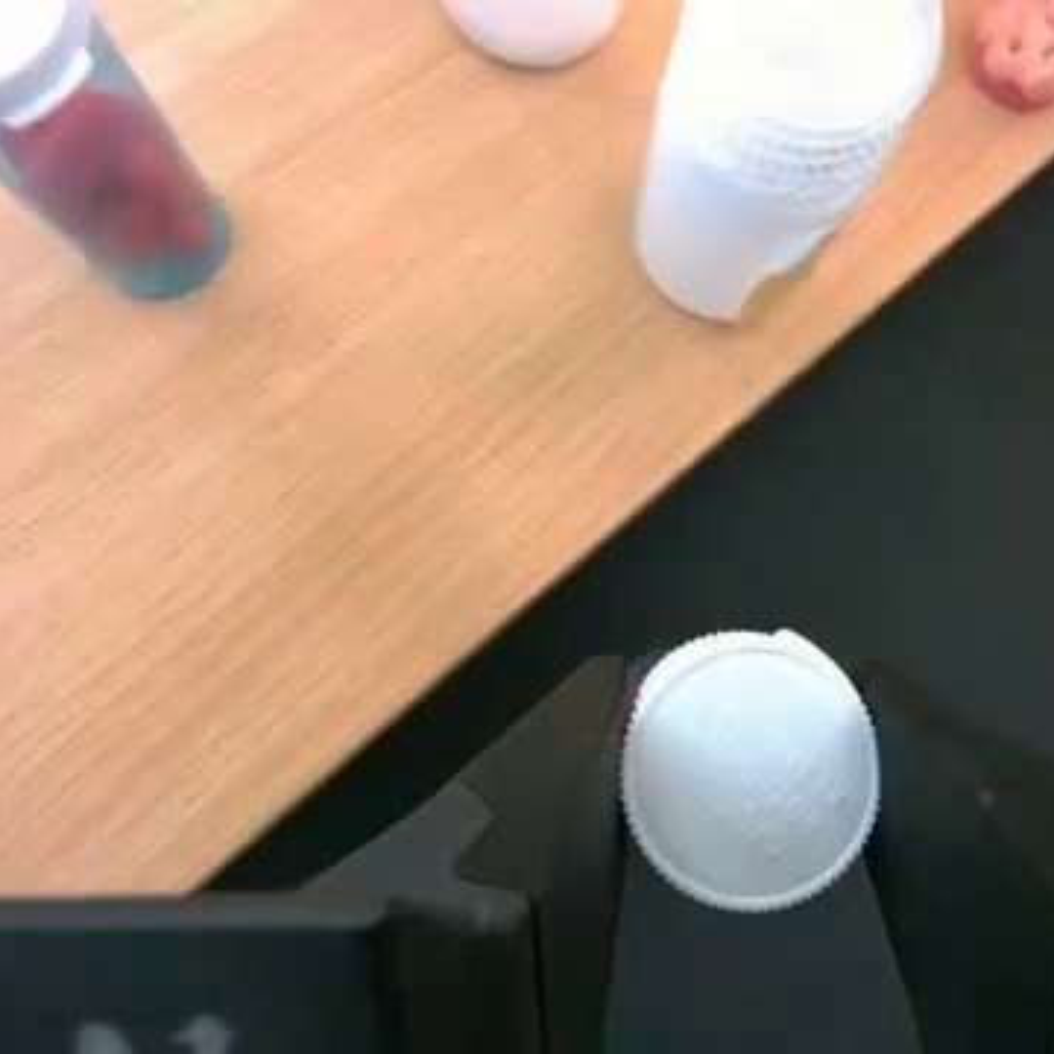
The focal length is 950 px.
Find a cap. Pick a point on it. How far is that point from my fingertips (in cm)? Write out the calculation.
Where the fingertips would meet: at (743, 702), depth ≈ 11.0 cm
Cap: at (748, 750), depth ≈ 8.9 cm
Ahead = object depth − fingertip depth = 8.9 − 11.0 = -2.1 cm
Right of the fingertips ≈ -0.1 cm
Down from the fingertips ≈ 0.1 cm
Total distance = √(ahead² + right² + down²) = √((-2.1)² + (-0.1)² + 0.1²) = 2.1 cm
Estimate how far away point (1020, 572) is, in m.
0.21
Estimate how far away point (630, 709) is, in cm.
9.3
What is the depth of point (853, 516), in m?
0.20
